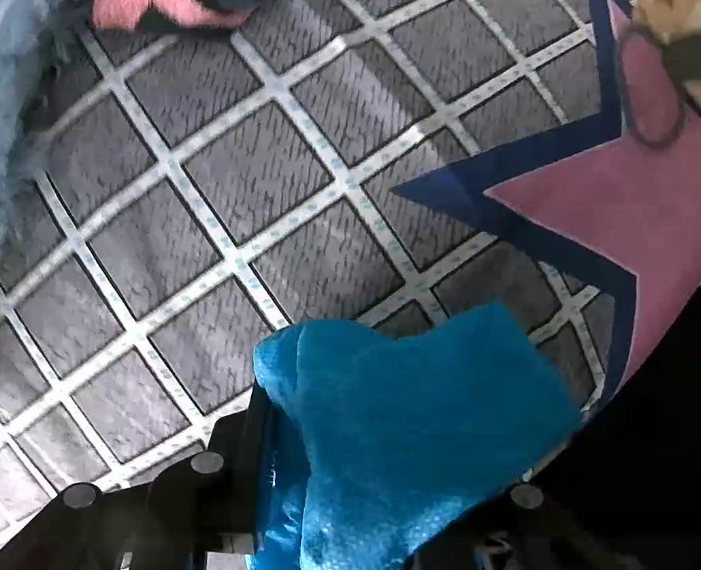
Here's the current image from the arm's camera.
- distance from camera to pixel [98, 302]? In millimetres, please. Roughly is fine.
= 136
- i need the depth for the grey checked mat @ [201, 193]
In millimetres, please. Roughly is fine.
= 136
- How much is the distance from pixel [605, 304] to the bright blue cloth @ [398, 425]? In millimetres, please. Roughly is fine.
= 131
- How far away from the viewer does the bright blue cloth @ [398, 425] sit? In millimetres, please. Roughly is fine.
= 77
